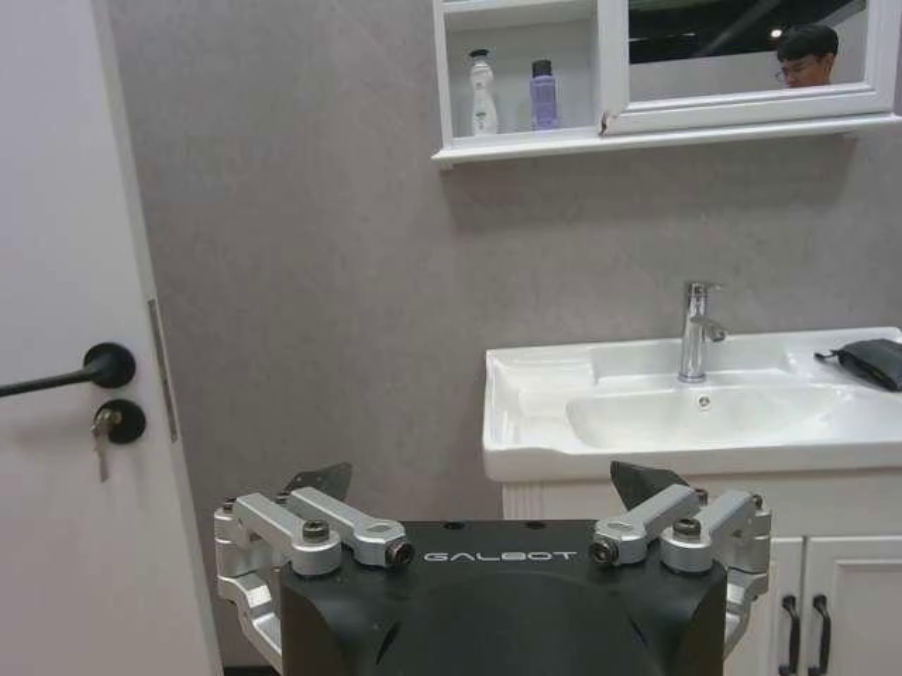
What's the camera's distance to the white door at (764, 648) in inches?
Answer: roughly 29.1in
